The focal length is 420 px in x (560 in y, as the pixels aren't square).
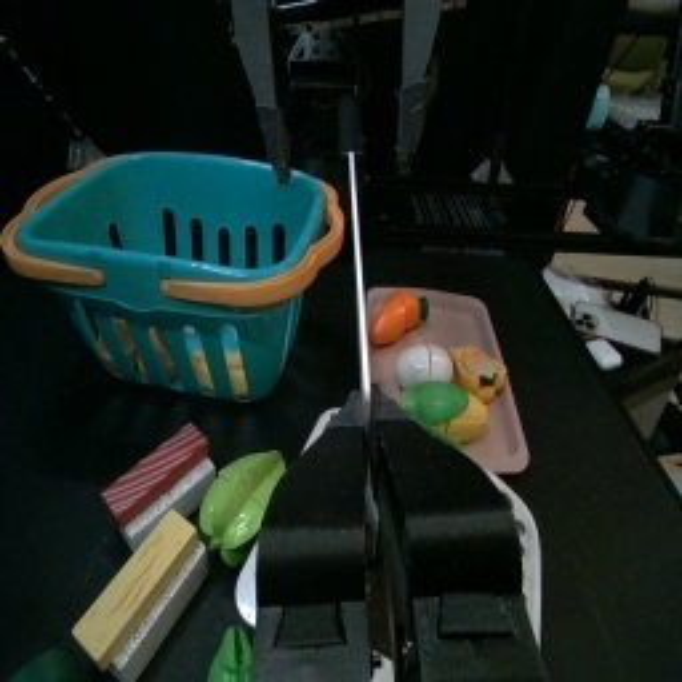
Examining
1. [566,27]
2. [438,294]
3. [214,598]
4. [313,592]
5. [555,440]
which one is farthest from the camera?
[566,27]

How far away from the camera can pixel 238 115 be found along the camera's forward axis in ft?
2.476

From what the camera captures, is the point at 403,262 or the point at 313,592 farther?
the point at 403,262

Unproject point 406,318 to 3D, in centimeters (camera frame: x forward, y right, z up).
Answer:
(48.9, 7.5, 2.3)

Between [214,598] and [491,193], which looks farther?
[491,193]

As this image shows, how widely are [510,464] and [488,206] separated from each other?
51.9cm

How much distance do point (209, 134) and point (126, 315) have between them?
19.94 inches

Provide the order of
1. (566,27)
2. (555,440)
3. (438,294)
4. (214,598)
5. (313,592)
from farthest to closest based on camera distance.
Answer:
(566,27) → (438,294) → (555,440) → (214,598) → (313,592)

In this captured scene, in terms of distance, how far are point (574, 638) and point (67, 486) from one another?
0.399 meters

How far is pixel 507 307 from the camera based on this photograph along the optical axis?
1.836ft

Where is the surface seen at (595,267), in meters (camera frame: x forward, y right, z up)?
(1.161, 0.710, 0.161)

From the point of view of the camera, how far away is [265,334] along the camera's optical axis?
0.346 m

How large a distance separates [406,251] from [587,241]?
309 mm

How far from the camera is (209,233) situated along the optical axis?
48.6 cm

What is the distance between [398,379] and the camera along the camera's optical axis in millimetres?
435

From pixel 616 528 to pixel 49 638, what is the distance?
17.02 inches

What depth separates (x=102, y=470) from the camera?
355mm

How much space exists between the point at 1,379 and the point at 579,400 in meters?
0.601

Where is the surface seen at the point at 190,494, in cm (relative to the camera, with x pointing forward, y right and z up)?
(32.0, -11.7, -8.7)

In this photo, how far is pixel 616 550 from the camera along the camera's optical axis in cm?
33.7

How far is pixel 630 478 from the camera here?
0.386 metres

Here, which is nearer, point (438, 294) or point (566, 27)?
point (438, 294)

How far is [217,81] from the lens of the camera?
2.376ft
